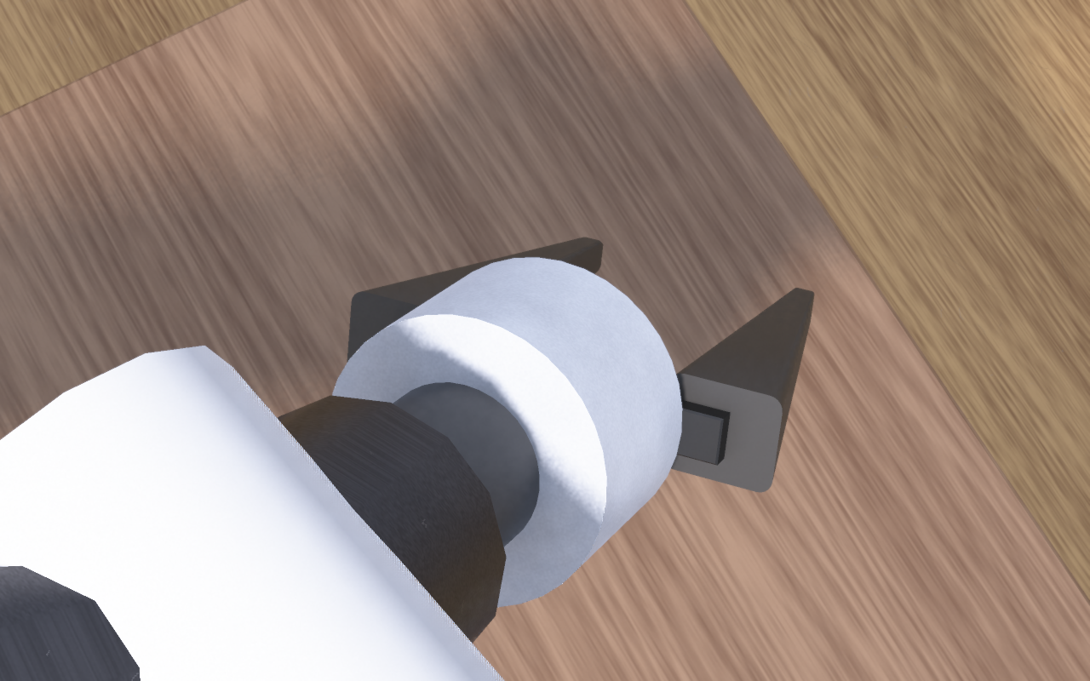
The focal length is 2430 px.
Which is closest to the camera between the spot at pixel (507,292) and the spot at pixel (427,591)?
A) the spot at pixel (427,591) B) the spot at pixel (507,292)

A)

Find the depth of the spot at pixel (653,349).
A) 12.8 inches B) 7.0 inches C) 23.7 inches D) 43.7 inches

C)

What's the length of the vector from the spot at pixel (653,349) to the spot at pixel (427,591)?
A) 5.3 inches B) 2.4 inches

A)

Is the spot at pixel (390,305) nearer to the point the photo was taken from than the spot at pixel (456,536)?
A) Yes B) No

B)

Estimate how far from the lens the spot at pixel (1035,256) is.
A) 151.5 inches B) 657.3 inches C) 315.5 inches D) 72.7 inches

D)

